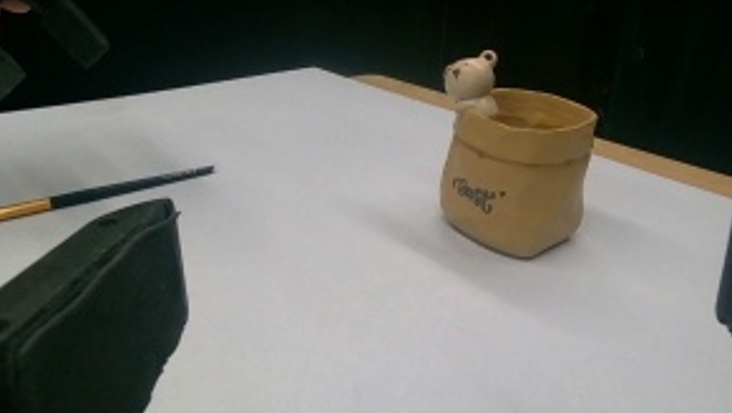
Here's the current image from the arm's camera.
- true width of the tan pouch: 3 inches.
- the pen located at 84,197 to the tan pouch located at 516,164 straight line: 11 inches.
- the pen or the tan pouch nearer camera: The tan pouch.
